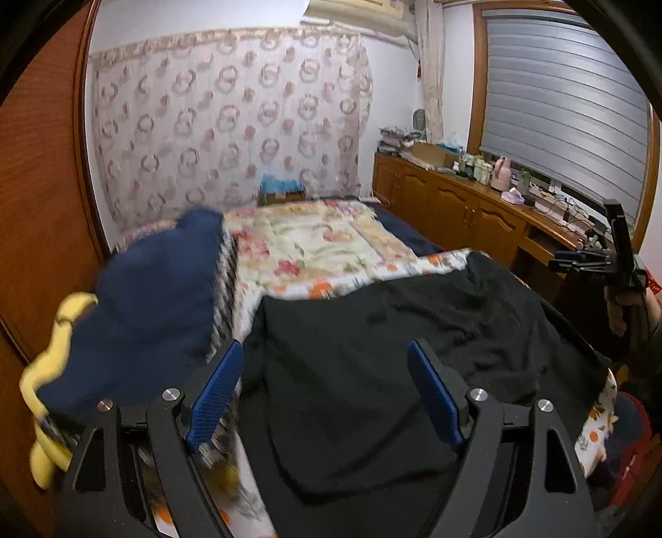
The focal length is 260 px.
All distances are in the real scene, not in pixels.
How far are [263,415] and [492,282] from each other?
0.361 meters

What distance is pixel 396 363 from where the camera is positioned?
246 millimetres

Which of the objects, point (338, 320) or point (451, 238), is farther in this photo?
point (451, 238)

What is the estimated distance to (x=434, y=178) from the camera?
4.890 feet

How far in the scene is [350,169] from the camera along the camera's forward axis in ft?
6.404

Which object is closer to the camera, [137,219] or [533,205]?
[533,205]

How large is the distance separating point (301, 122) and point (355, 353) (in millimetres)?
1856

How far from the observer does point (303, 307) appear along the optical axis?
30.1 cm

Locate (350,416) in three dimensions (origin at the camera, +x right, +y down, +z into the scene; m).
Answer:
(0.021, 0.114, 0.198)

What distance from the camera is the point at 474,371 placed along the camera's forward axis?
0.772 feet

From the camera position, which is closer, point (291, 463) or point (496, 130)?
point (291, 463)

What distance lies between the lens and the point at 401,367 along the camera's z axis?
0.242 meters

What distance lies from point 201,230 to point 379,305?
0.227m

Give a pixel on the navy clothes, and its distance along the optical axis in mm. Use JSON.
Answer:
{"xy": [157, 298], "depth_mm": 171}

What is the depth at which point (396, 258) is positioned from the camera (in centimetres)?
92.1

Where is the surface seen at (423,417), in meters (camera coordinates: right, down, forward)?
(0.087, 0.121, 0.196)

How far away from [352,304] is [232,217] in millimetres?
1034

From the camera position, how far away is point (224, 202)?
5.728 ft
